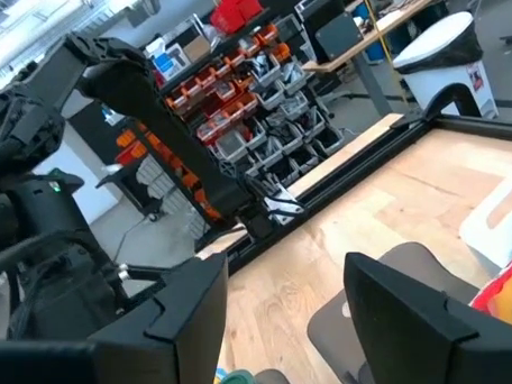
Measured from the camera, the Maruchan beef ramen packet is 0.203 metres away.
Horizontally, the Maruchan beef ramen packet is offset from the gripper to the right.
